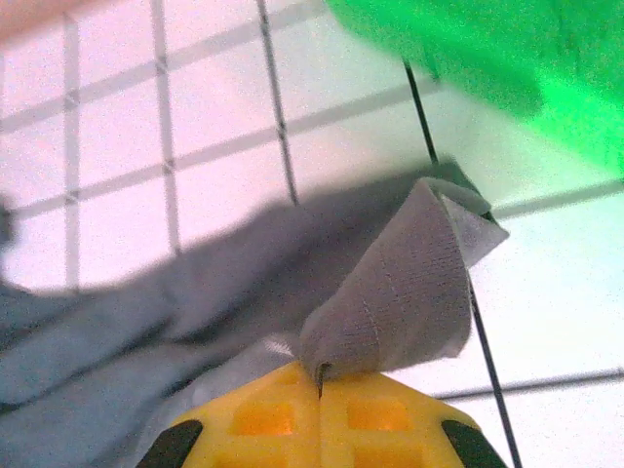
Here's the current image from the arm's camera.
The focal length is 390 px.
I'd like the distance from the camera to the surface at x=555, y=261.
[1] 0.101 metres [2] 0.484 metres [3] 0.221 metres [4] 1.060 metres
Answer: [3]
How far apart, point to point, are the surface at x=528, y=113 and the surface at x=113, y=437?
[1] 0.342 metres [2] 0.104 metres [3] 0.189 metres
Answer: [1]
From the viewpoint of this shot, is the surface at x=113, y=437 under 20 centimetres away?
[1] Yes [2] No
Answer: [2]
